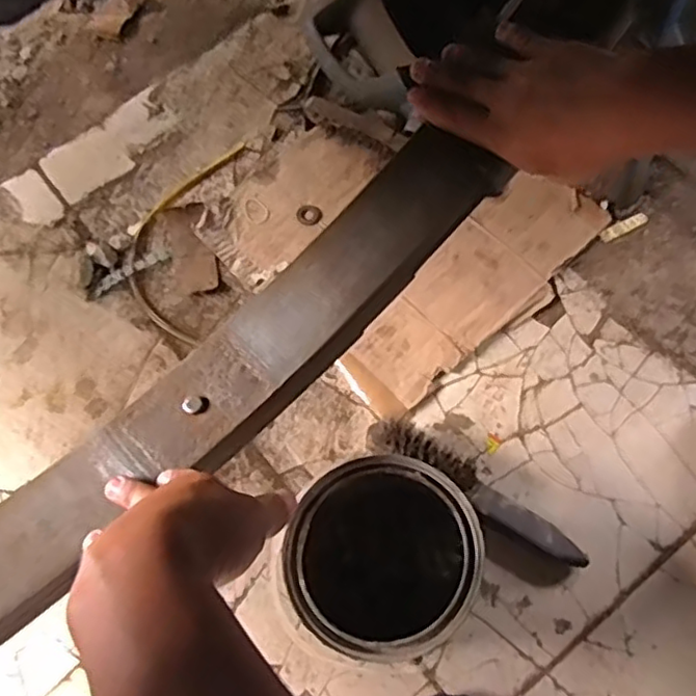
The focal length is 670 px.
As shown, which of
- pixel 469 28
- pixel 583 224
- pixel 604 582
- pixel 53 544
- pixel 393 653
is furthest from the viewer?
pixel 469 28

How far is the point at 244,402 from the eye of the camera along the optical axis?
0.453m

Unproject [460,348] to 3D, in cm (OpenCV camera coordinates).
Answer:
(12.3, 0.1, 71.6)

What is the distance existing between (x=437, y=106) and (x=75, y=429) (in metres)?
0.504

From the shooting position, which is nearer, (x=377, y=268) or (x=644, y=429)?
(x=377, y=268)

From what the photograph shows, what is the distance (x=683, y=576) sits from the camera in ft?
1.962

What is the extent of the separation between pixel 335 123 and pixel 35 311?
404 mm

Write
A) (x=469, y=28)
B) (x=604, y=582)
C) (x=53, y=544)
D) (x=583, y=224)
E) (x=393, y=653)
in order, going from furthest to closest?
1. (x=469, y=28)
2. (x=583, y=224)
3. (x=604, y=582)
4. (x=393, y=653)
5. (x=53, y=544)

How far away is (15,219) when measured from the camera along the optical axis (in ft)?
2.719

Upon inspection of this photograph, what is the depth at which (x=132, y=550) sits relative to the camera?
0.260 metres

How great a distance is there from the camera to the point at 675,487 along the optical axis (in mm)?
628

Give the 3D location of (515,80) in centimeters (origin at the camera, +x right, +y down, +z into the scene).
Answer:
(10.7, -16.9, 42.6)

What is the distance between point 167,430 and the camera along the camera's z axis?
0.448 m

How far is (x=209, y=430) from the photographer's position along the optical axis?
44.8cm

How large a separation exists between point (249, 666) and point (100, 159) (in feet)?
2.455

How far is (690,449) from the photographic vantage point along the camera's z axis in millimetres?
642

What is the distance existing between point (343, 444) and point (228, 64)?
50.9 centimetres

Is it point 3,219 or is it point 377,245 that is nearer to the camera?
point 377,245

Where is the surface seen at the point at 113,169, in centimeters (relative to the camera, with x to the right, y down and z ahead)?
(-27.9, -21.3, 84.2)

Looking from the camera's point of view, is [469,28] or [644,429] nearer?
[644,429]

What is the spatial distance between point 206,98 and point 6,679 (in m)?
0.681

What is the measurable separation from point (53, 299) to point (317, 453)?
0.351 metres

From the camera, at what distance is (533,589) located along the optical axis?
24.19 inches
